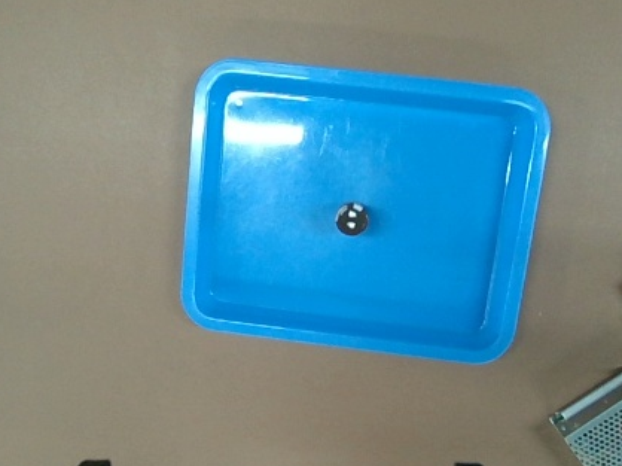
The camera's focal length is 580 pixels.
The blue tray at [441, 158] has a width of 33.3 cm.
The blue tray at [441, 158] sits 56.9 cm from the camera.
